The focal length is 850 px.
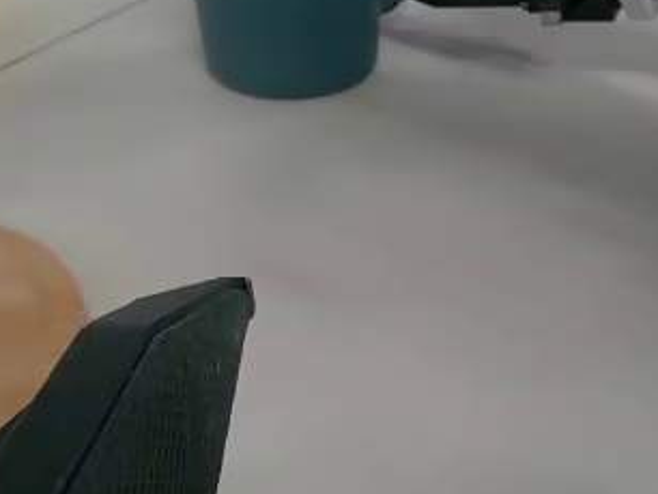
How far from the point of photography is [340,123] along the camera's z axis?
0.341m

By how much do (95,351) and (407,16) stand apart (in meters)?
0.371

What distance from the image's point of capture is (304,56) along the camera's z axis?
34.6 centimetres

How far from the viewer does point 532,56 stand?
386 millimetres

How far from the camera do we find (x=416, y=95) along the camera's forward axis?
14.08 inches

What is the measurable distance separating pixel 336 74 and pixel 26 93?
0.128 m

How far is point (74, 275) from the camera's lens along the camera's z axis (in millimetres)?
254

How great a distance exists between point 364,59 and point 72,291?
0.171 m

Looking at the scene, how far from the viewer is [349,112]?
34.7cm

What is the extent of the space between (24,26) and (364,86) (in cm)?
17.2

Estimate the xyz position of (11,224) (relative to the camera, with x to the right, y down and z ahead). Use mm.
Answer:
(-101, -7, 291)

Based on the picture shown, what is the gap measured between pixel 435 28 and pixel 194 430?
1.166ft

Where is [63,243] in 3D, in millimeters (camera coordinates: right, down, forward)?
(-82, -1, 281)

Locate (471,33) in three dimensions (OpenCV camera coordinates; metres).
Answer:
(0.070, -0.104, 0.406)

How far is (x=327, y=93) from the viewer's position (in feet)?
1.175

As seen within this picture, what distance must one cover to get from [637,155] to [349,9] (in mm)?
129

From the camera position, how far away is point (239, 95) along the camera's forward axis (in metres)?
0.362

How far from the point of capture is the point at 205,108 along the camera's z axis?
1.165ft
